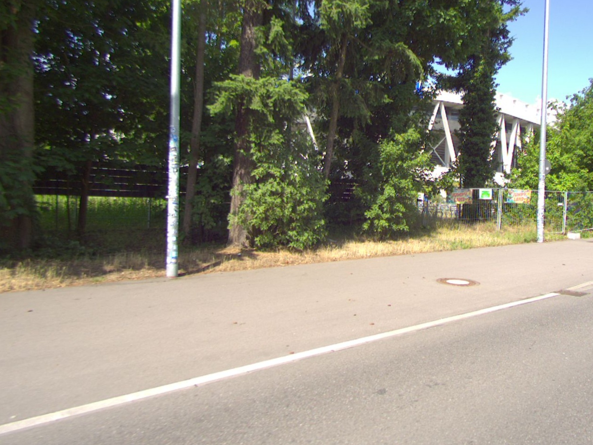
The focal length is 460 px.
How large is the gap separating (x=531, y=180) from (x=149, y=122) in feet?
60.3

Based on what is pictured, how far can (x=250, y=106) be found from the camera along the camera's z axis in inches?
400

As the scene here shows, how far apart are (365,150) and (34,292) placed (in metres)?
11.9

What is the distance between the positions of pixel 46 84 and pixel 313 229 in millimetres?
7851

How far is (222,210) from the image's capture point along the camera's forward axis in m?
13.2

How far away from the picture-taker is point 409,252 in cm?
1307

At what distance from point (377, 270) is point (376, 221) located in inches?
154

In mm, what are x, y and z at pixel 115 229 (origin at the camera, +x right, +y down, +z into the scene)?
(-5526, 186, 15068)

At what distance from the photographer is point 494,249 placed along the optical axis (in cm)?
1417

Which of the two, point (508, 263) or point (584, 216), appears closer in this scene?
point (508, 263)

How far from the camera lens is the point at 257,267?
10188 mm

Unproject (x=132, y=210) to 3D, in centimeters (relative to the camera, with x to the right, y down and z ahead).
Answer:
(-552, -42, 1656)

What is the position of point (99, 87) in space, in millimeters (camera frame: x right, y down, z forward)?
(-4227, -2831, 10507)

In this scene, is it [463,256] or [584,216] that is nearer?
[463,256]

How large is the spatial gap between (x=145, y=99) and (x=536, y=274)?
34.6 ft

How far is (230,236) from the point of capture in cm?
1188

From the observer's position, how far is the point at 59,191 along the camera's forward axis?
13631mm

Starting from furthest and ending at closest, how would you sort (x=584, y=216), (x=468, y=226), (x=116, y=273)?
(x=584, y=216)
(x=468, y=226)
(x=116, y=273)

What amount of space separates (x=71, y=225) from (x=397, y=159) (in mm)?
9214

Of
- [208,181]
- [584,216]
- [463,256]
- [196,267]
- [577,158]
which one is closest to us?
[196,267]

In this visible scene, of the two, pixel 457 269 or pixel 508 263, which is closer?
pixel 457 269

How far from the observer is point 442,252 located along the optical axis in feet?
43.6

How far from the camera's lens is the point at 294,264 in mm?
10708
